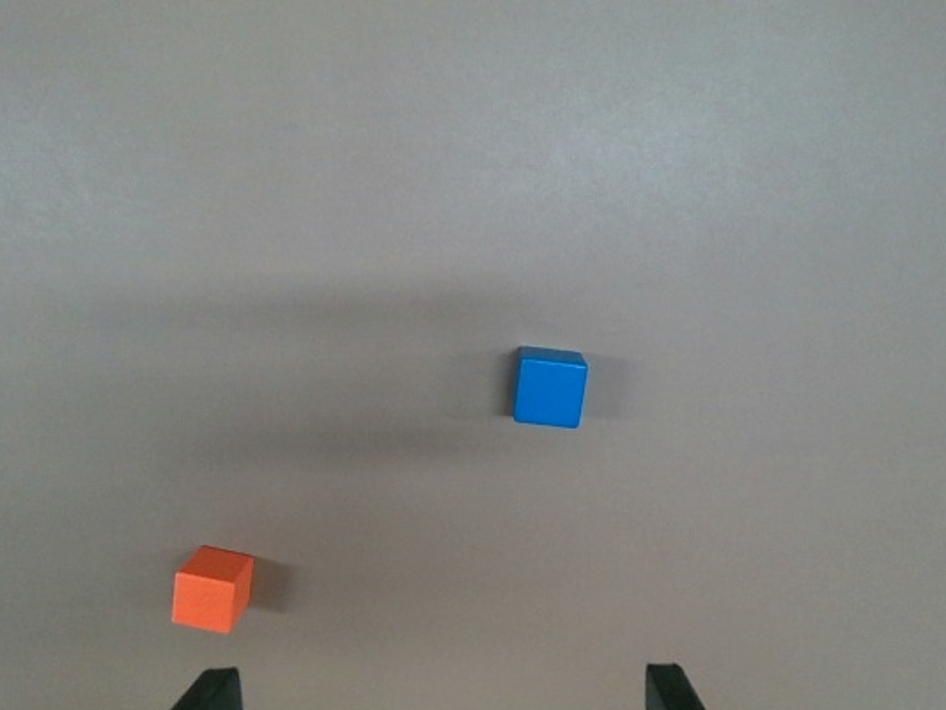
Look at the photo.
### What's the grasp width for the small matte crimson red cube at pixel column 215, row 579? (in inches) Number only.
2.4

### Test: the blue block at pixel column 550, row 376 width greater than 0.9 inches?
yes

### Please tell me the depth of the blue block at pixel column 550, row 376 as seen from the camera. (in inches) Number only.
20.0

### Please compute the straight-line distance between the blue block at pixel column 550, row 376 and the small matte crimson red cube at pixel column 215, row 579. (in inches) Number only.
12.6

